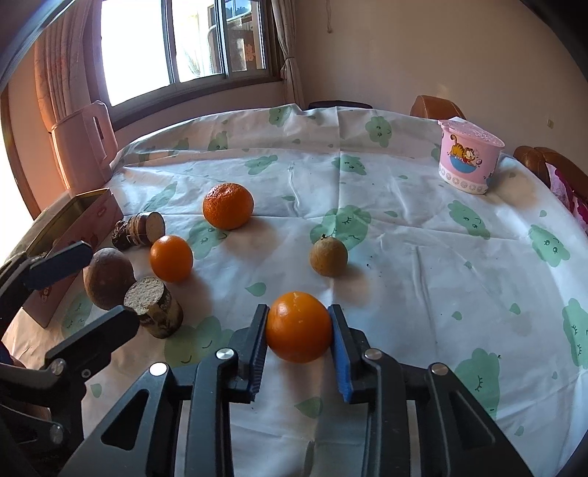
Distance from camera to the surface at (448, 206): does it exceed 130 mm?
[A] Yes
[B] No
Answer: A
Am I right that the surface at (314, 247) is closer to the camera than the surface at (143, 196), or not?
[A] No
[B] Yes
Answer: B
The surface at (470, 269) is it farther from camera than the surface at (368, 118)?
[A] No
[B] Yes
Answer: A
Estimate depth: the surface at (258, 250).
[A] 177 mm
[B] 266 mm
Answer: A
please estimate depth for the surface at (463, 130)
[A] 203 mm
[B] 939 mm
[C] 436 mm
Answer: A
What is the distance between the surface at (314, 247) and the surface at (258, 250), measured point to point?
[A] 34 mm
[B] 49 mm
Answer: B
